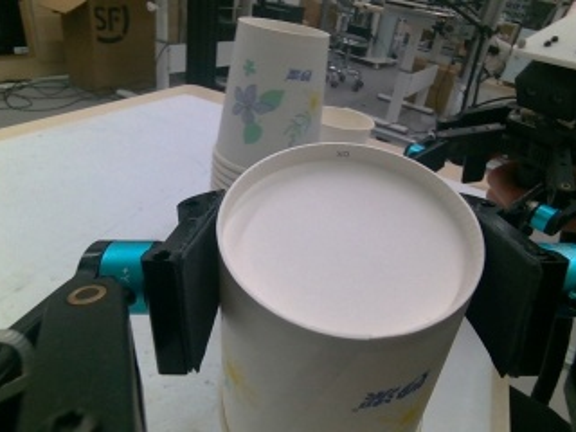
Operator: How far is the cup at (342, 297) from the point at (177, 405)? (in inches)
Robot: approximately 6.6 inches
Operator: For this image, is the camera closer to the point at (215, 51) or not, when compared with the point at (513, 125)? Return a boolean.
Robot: false
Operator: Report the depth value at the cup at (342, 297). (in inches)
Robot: approximately 3.1 inches
